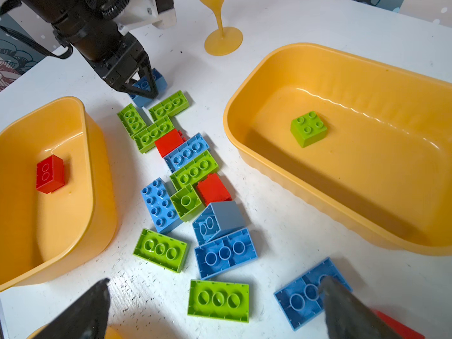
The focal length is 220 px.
Estimate depth: the blue lego seen at (219, 221). Answer in a sentence.
The picture puts the blue lego seen at (219, 221) at a depth of 23.0 cm.
Before grasping the blue brick seen at (227, 253), does the gripper need to go left?
no
How far do the arm's fingertips sit from the green lego seen at (216, 299)? Answer in a sentence.
The straight-line distance between the gripper tips and the green lego seen at (216, 299) is 15.5 cm.
i need the depth for the blue brick seen at (227, 253)
Answer in a sentence.
The blue brick seen at (227, 253) is at a depth of 24.0 cm.
